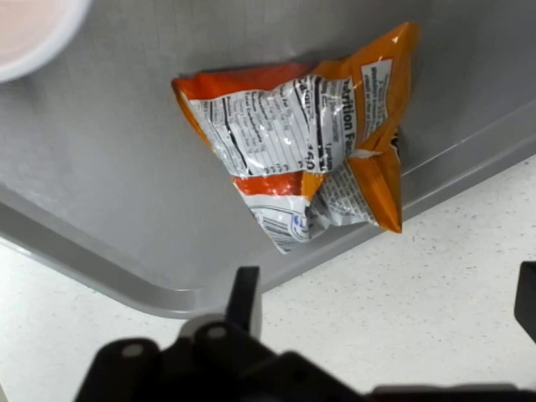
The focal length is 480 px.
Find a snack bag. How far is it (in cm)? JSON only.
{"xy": [297, 121], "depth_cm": 21.1}
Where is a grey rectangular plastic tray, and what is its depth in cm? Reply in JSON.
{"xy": [70, 163], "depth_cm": 28.4}
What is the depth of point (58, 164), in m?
0.285
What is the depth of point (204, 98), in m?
0.233
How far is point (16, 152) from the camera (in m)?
0.279
